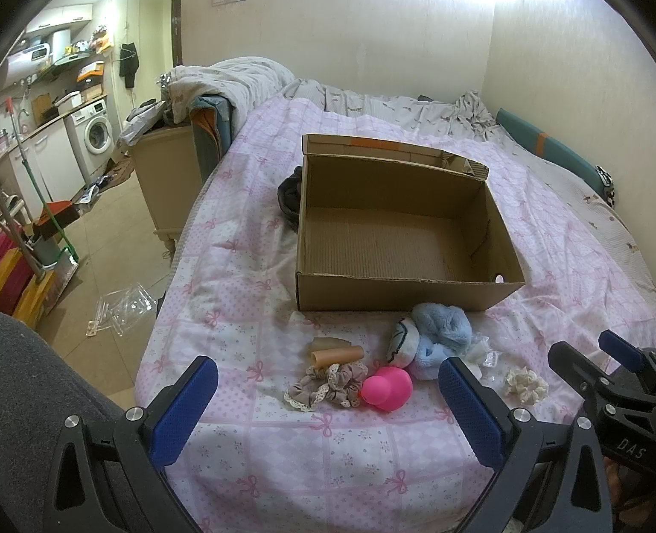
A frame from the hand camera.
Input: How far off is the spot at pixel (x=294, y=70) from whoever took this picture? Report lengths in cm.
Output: 136.5 cm
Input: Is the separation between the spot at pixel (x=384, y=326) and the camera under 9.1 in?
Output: No
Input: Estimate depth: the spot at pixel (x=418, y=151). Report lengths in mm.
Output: 502 mm
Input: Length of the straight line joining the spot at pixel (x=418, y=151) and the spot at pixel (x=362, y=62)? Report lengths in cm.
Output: 139.8 cm
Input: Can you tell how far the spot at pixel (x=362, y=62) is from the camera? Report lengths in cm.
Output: 135.3 cm
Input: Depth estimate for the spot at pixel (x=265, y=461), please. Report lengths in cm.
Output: 17.7 cm
